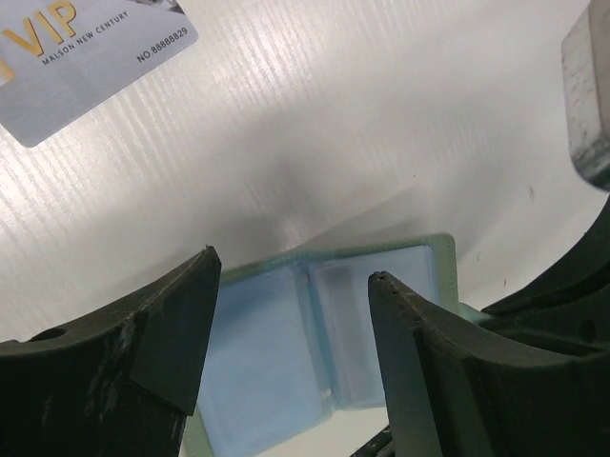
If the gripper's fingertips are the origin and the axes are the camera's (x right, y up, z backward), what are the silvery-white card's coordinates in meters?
(-0.086, 0.090, 0.004)
